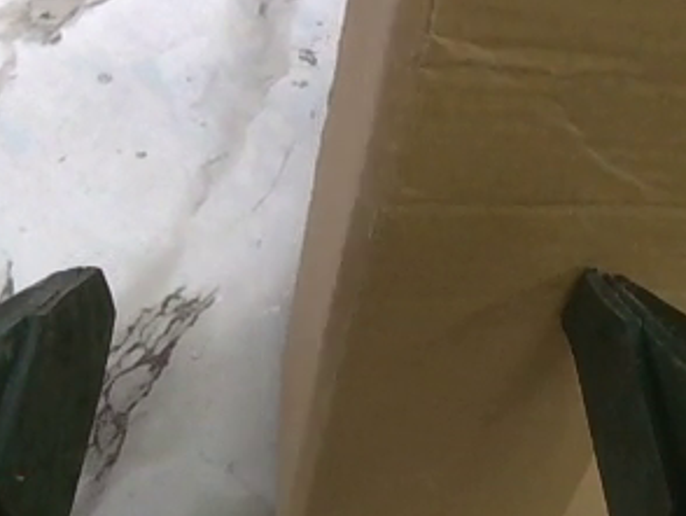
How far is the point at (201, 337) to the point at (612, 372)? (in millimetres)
164 millimetres
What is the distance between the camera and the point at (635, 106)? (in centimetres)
12.3 centimetres
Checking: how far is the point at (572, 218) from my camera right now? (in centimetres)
13.6 centimetres
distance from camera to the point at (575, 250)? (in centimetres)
14.1 centimetres
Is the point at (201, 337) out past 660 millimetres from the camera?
no
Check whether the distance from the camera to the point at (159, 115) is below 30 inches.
yes
